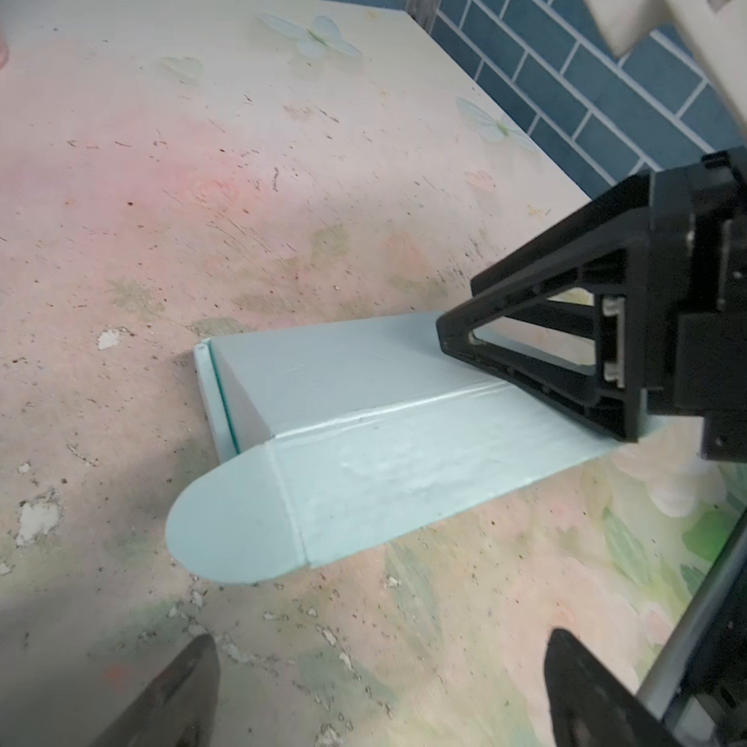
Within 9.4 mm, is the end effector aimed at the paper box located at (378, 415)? Nope
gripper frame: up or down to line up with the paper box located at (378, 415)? Up
